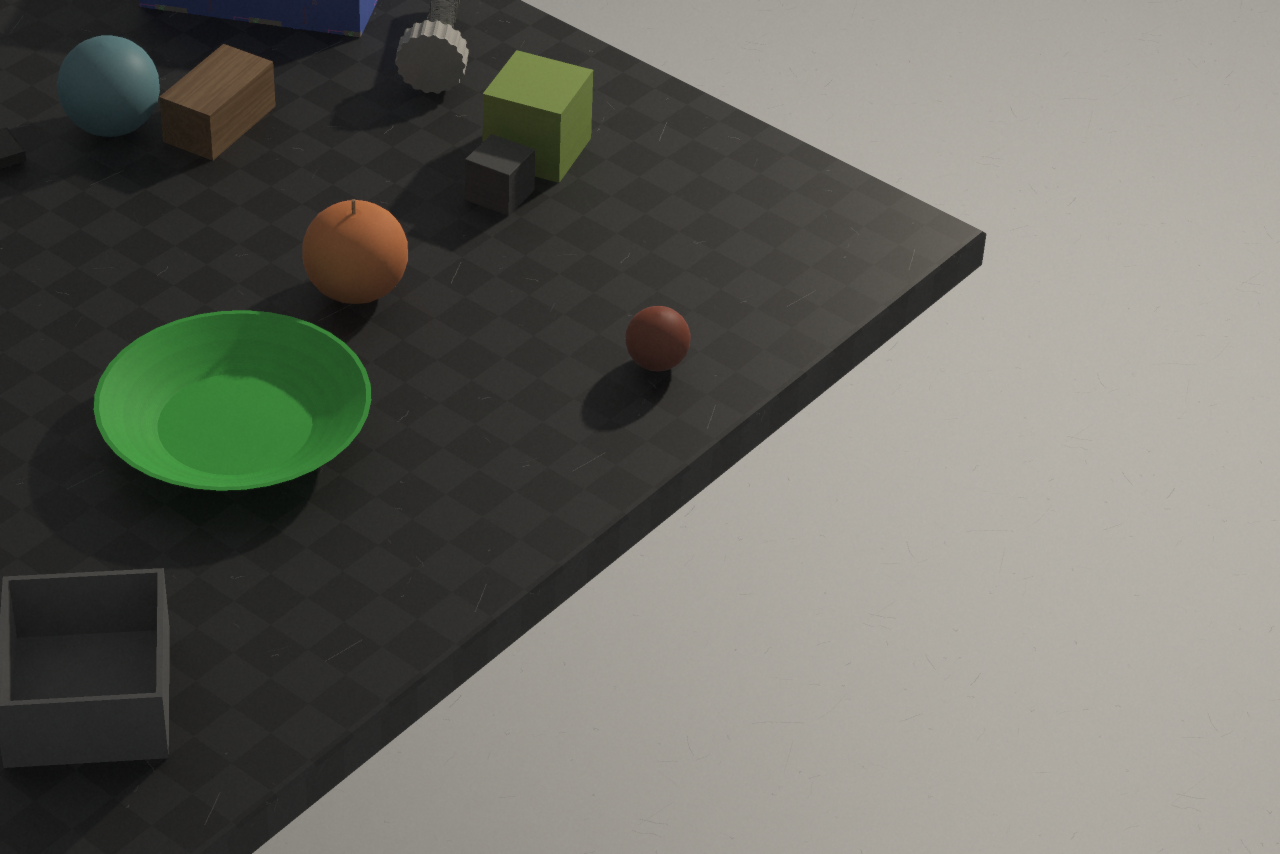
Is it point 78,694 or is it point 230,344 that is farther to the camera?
point 230,344

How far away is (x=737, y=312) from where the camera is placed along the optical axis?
183.4 cm

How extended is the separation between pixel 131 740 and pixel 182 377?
30.2 centimetres

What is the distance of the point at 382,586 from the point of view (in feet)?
5.378

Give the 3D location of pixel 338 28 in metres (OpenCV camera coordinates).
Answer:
(-0.211, -0.279, 2.045)

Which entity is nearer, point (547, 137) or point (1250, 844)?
point (547, 137)

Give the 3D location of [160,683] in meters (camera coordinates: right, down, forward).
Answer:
(-0.248, 0.133, 1.513)

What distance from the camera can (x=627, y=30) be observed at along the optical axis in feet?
11.109

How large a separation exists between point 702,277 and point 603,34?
156.2cm

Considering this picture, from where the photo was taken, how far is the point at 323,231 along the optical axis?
1792 mm

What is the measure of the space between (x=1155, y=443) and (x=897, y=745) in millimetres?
497

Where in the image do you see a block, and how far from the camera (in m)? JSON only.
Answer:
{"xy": [217, 101], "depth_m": 1.922}

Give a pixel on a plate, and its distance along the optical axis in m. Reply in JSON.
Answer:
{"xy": [232, 400], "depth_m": 1.747}

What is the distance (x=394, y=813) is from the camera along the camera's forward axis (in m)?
2.480

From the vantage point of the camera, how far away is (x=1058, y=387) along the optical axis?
293.4 cm

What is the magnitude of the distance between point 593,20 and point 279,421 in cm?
173.7

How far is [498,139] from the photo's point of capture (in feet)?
6.256

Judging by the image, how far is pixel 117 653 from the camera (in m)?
1.589

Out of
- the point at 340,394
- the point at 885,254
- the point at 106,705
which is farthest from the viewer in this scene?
the point at 885,254
